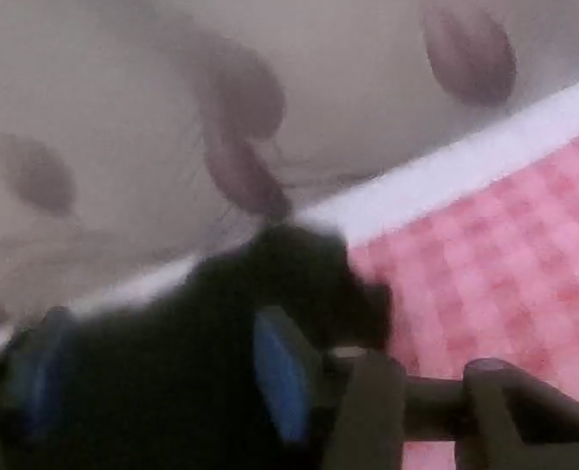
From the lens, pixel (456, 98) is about 16 in away.
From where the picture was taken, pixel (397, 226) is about 14 in away.
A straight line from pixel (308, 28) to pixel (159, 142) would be 5 in long.
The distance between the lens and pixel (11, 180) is 18 in.
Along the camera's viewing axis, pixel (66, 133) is 17 in out.
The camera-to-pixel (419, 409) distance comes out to 3 in.
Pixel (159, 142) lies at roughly 17 in from the camera.
